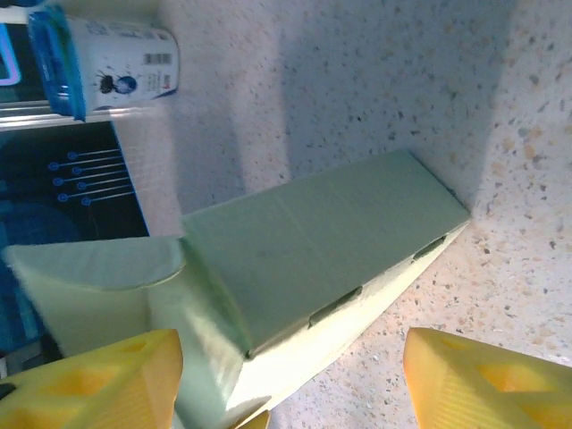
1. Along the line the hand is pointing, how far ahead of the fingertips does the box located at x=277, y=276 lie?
Along the tool axis, the box located at x=277, y=276 sits beyond the tool tip by 0.9 centimetres.
